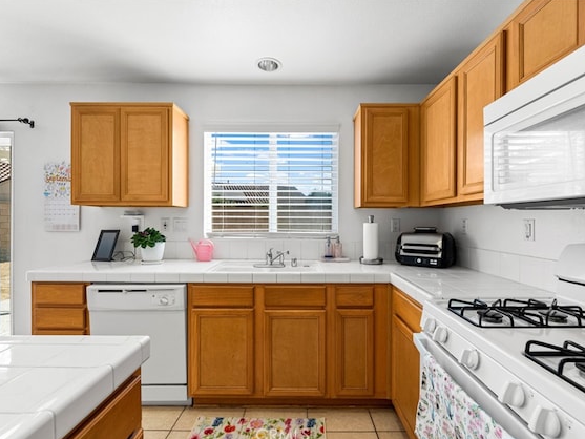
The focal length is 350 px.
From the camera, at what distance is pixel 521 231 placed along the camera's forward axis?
185 centimetres

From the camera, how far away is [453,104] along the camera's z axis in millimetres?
1996

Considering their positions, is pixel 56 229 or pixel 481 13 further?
pixel 56 229

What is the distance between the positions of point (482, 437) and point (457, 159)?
150 cm

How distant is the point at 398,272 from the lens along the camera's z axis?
7.33 feet

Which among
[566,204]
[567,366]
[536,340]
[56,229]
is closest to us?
[567,366]

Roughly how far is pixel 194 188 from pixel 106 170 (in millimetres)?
676

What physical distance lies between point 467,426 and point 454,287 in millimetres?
922

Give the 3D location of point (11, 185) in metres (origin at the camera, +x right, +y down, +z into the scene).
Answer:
(-2.43, -0.29, 3.05)

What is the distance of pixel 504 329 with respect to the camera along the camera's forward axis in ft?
3.57

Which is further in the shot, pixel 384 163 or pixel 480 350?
pixel 384 163

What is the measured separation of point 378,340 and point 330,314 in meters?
0.36

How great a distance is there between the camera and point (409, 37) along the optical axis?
2217 millimetres

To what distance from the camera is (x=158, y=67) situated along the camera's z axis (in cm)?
270

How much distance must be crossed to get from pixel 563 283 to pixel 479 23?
1.58 metres

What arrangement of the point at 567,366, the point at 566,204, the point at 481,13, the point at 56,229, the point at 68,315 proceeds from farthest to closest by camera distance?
the point at 56,229 > the point at 68,315 > the point at 481,13 > the point at 566,204 > the point at 567,366

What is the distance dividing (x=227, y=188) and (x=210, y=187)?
5.8 inches

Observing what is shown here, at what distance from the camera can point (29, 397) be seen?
61cm

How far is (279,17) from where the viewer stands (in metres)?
2.01

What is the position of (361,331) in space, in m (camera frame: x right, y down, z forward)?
(0.45, 0.73, 2.25)

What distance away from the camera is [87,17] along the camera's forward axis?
2.07m

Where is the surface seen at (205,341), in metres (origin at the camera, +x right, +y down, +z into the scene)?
(-0.57, 0.80, 2.28)
